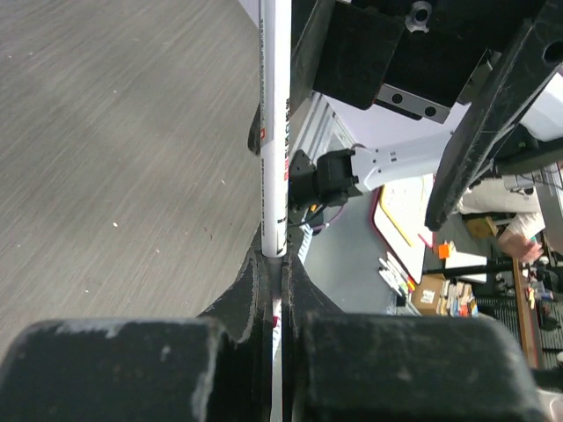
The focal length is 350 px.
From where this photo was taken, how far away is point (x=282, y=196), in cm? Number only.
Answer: 13
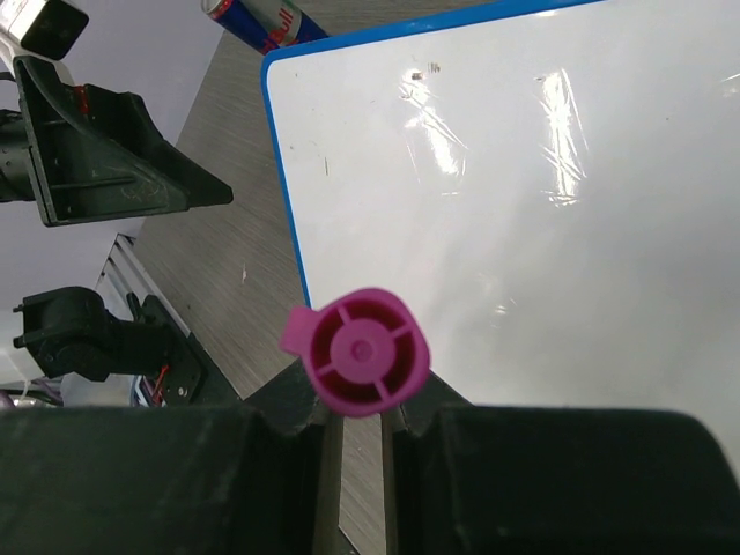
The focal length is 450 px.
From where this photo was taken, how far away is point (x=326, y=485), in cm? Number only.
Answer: 7
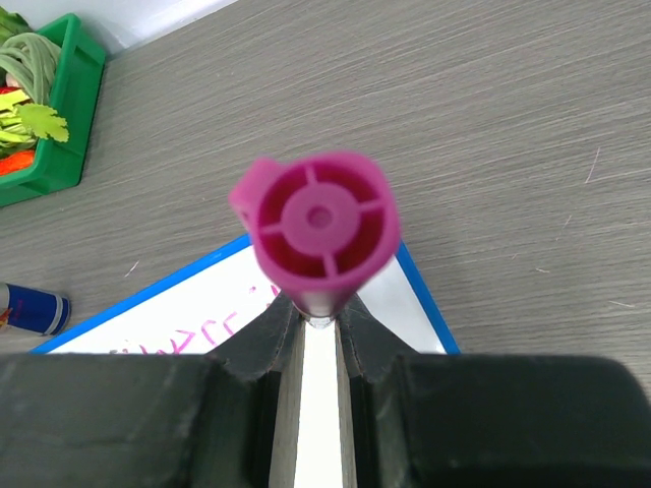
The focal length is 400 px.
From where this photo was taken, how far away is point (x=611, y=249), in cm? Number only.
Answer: 25
